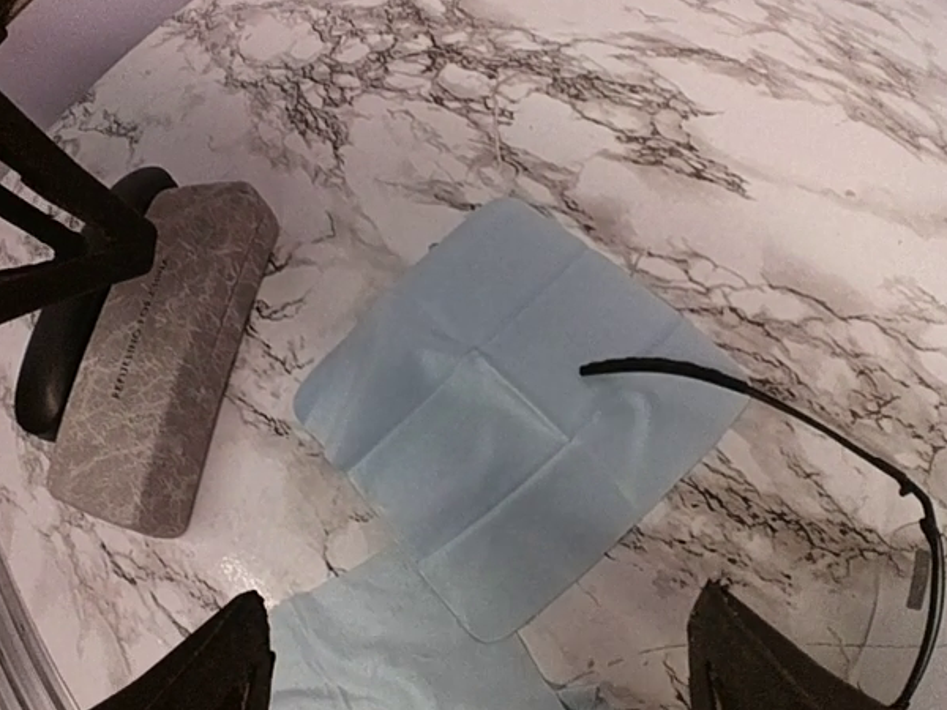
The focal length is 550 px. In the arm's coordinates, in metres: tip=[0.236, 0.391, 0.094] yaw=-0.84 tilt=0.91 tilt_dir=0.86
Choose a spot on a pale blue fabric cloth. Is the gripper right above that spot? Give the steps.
Pale blue fabric cloth: pixel (510, 466)
Going straight down, the gripper lands at: (520, 615)
Offset right in the picture ~ -0.002 m
Offset up in the picture ~ 0.052 m
Picture right, in the arm's axes = (cos(yaw), sin(yaw)) = (cos(-0.84), sin(-0.84)) = (0.667, -0.745)
Picture up, in the arm's axes = (-sin(yaw), cos(yaw)) = (0.745, 0.667)
Move = offset right * picture right + offset up * picture up = -0.002 * (0.667, -0.745) + 0.052 * (0.745, 0.667) = (0.037, 0.036) m
New position = tip + move = (0.236, 0.391) + (0.037, 0.036) = (0.273, 0.427) m
Distance to move = sqrt(0.037**2 + 0.036**2) = 0.052 m
Lined up (within 0.02 m)? 0.052 >= 0.02, so no
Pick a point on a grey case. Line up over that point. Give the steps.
Grey case: pixel (152, 376)
Going straight down, the gripper lands at: (520, 615)
Offset right in the picture ~ -0.138 m
Offset up in the picture ~ 0.082 m
Picture right, in the arm's axes = (cos(yaw), sin(yaw)) = (cos(-0.84), sin(-0.84)) = (0.667, -0.745)
Picture up, in the arm's axes = (-sin(yaw), cos(yaw)) = (0.745, 0.667)
Move = offset right * picture right + offset up * picture up = -0.138 * (0.667, -0.745) + 0.082 * (0.745, 0.667) = (-0.031, 0.158) m
New position = tip + move = (0.236, 0.391) + (-0.031, 0.158) = (0.205, 0.549) m
Distance to move = sqrt((-0.031)**2 + 0.158**2) = 0.161 m
Lined up before moving (within 0.02 m)? 0.161 >= 0.02, so no
